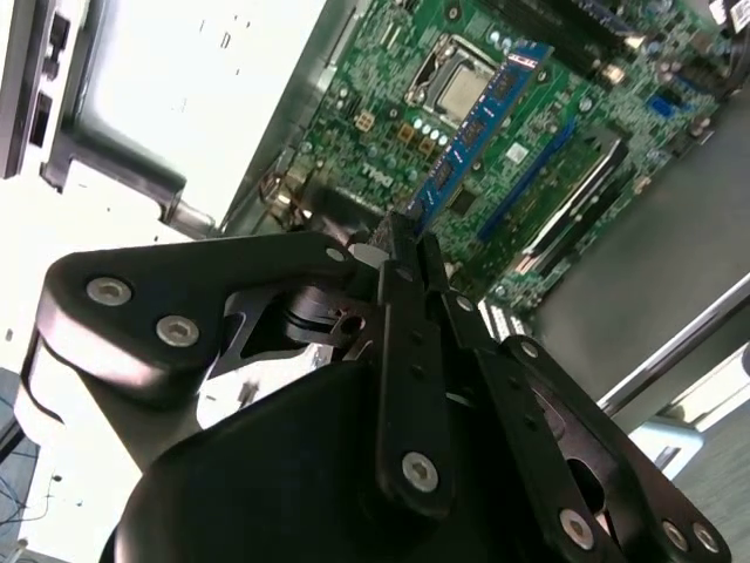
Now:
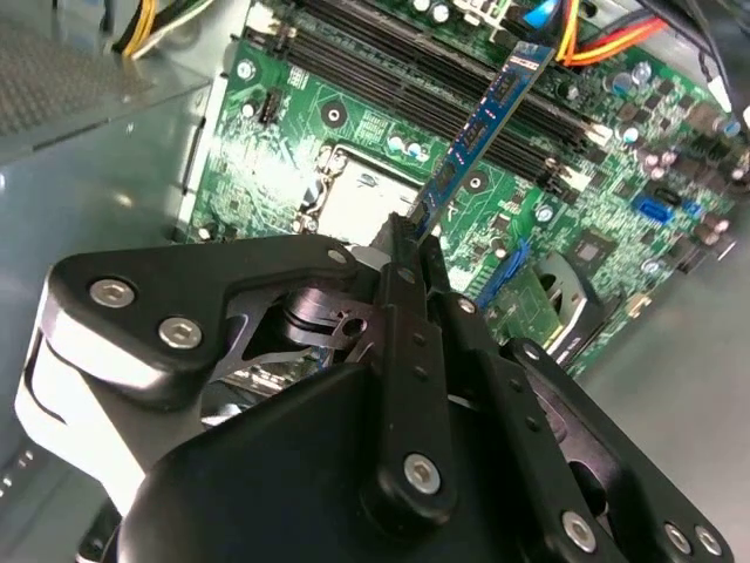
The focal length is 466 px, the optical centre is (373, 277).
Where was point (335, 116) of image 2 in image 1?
[454, 14]
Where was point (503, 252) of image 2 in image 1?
[555, 128]
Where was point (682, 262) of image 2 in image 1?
[676, 149]
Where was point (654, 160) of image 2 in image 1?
[666, 67]
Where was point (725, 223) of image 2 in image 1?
[708, 120]
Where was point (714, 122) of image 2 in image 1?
[707, 47]
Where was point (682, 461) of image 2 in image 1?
[668, 269]
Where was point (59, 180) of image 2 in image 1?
out of view
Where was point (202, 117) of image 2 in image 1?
[354, 6]
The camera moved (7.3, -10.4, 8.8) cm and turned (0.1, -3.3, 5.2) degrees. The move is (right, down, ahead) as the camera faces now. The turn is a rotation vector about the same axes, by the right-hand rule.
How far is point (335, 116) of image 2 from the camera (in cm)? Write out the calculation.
Match in image 1: (454, 14)
Lens distortion: small
Without the rotation = (454, 14) rotated by (-0.1, 3.3, -5.2) degrees = (457, 5)
Parallax in x = 457 - 335 = 122 px
Pixels from centre = 457 - 373 = 84 px
Depth = (focal length · move right - pixels from centre · move ahead) / parallax = (466 · 7.3 - 84 · 8.8) / 122 = (3401.8 - 739.2) / 122 = 2662.6 / 122 = 21.8 cm
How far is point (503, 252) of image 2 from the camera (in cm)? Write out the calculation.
Match in image 1: (555, 128)
Lens distortion: small
Without the rotation = (555, 128) rotated by (-0.1, 3.3, -5.2) degrees = (572, 108)
Parallax in y = 108 - 252 = -144 px
Pixels from centre = 108 - 277 = -169 px
Depth = (focal length · move down - pixels from centre · move ahead) / parallax = (466 · (-10.4) - (-169) · 8.8) / (-144) = (-4846.4 - (-1487.2)) / (-144) = -3359.2 / (-144) = 23.3 cm
